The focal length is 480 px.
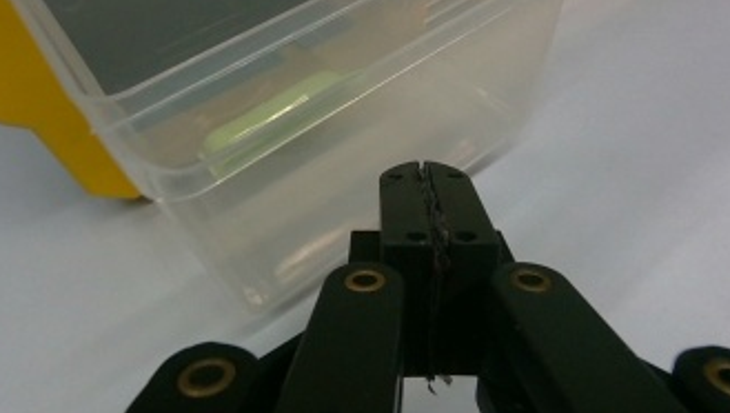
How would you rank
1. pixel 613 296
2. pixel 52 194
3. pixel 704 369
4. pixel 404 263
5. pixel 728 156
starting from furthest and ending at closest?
1. pixel 52 194
2. pixel 728 156
3. pixel 613 296
4. pixel 404 263
5. pixel 704 369

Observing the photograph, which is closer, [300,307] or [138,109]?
[138,109]

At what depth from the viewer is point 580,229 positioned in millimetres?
163

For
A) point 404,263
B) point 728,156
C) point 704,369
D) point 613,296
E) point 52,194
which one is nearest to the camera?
point 704,369

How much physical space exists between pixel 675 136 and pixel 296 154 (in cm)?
15.5

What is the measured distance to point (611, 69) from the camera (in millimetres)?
209

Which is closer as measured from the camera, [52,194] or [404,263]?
[404,263]

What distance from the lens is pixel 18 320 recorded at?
166 mm

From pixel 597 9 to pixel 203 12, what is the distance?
19.2 cm

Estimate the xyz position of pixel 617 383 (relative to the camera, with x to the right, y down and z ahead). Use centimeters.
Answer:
(2.9, 2.0, 5.4)

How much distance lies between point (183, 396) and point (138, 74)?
138mm

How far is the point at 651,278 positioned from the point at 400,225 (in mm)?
109

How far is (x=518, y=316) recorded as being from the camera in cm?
6.6

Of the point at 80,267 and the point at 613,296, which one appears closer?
the point at 613,296

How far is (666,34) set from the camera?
220 millimetres

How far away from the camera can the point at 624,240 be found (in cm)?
15.9

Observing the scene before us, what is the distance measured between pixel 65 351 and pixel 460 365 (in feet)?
0.45

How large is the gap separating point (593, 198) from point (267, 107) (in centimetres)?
13.7

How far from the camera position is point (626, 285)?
15.0 centimetres

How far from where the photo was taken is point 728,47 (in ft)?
0.69

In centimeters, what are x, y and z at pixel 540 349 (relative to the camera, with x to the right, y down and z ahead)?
(2.2, 1.8, 6.0)

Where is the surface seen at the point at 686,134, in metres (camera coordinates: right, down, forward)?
(0.126, -0.028, 0.183)

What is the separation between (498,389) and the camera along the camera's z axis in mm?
75
